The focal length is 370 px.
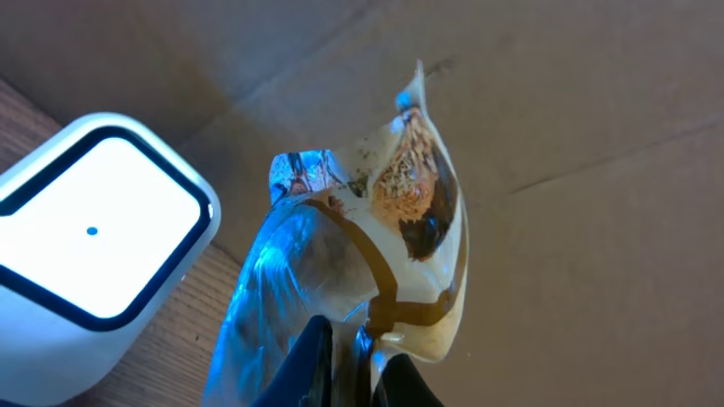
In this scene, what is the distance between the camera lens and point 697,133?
19.2 cm

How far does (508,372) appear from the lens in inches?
15.84

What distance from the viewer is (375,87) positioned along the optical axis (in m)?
0.21

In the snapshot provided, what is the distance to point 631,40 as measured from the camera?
170mm

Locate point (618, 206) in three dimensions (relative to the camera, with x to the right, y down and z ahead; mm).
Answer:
(166, 3, 233)

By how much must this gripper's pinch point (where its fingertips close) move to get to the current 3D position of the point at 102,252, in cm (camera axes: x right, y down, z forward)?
(-12.0, -1.1, 7.6)

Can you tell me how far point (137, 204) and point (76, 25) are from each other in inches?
4.82

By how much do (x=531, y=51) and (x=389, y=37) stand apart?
0.07 m

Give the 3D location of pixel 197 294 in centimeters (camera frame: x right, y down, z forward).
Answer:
(-12.3, 7.0, 27.8)

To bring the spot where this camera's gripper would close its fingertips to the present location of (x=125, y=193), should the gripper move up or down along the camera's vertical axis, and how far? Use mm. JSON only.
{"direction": "up", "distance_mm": 39}

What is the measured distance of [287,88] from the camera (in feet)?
0.72

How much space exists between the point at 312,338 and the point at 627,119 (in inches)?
8.13

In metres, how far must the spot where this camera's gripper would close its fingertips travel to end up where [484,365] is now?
0.37

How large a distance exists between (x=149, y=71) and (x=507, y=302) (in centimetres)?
32.3

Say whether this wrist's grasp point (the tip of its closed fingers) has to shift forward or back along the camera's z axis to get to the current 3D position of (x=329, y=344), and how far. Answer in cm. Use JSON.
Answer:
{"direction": "back", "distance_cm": 1.7}

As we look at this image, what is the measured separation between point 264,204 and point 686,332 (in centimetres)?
36.3

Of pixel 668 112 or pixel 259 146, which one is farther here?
pixel 259 146

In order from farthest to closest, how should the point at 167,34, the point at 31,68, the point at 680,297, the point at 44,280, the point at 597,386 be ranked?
the point at 597,386, the point at 680,297, the point at 31,68, the point at 167,34, the point at 44,280

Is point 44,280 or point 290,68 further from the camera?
point 290,68

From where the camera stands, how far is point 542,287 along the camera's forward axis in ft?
0.98

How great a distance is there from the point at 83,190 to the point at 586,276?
33.0 cm

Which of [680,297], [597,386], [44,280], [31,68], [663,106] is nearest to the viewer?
[44,280]

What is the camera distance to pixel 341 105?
0.22 m

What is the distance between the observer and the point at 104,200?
17.4cm

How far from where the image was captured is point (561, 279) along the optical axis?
11.35 inches

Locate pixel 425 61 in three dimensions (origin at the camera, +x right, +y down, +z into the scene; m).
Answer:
(0.036, -0.074, 0.194)

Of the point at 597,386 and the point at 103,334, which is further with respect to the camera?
the point at 597,386
